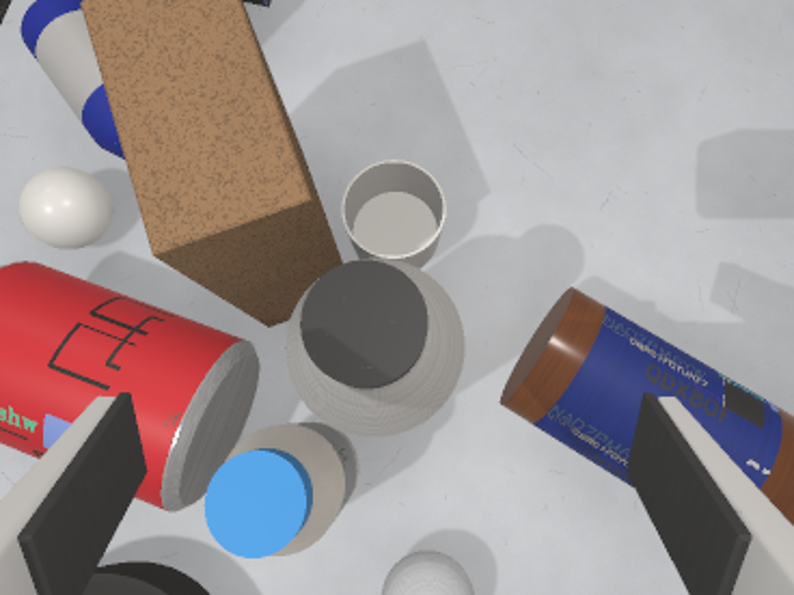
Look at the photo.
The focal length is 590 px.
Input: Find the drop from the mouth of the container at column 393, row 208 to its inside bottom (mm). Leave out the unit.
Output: 34
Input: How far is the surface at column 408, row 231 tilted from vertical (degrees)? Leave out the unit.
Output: 90
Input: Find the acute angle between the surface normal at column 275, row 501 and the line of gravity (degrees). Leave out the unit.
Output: 0
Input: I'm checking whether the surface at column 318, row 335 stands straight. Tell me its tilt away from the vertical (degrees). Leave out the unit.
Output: 90
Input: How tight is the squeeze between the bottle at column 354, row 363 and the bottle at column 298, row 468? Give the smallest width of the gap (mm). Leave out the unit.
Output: 8
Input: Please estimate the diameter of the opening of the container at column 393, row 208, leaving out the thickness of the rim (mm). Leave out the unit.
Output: 45
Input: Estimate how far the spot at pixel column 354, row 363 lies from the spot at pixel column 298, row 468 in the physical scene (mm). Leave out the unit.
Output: 61
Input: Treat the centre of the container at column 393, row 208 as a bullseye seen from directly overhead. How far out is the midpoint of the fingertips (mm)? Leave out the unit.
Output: 93
